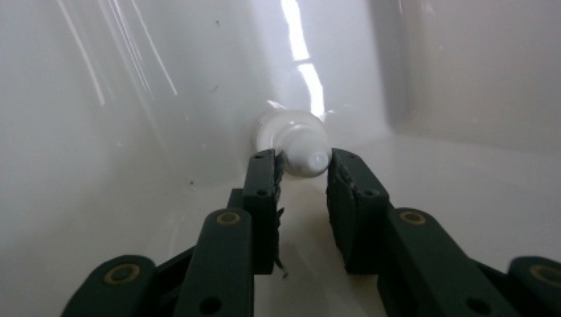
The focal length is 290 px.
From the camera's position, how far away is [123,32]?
146 millimetres

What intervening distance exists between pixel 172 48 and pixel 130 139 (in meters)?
0.055

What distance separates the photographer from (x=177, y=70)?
6.09 inches

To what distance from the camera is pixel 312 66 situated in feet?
0.539

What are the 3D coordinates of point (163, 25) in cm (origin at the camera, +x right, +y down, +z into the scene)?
(-6.1, -6.9, 14.9)

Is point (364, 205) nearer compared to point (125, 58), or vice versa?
point (364, 205)

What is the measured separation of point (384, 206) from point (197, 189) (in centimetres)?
12.3

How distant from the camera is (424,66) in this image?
0.167m

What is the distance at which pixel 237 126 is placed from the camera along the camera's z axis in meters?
0.166

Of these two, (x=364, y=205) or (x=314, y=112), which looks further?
(x=314, y=112)

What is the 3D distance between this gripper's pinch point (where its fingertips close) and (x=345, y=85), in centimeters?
8.1

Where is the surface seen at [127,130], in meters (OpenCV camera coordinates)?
(-0.083, -0.015, 0.156)

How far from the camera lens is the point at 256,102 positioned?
0.165 m

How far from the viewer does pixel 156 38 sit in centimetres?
14.9

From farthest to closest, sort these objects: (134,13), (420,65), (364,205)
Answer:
1. (420,65)
2. (134,13)
3. (364,205)

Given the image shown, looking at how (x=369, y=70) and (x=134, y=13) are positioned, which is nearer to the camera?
(x=134, y=13)

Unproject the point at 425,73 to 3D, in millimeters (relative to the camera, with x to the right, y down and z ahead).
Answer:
(85, -50, 168)

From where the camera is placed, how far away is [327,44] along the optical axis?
0.163 metres

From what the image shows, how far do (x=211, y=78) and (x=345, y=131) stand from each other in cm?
8.5

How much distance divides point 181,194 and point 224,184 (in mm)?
25

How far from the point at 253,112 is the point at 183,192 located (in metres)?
0.062

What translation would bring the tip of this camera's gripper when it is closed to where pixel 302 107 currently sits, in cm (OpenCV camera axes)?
(0.4, -3.6, 5.6)

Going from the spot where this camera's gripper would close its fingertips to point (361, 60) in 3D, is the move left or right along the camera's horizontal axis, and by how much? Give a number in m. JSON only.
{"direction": "right", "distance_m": 0.039}

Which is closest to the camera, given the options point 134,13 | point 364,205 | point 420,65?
point 364,205

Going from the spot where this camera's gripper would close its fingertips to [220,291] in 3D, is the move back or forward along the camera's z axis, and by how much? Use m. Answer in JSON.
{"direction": "back", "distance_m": 0.062}

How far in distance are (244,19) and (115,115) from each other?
8.6cm

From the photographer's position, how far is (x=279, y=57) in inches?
6.32
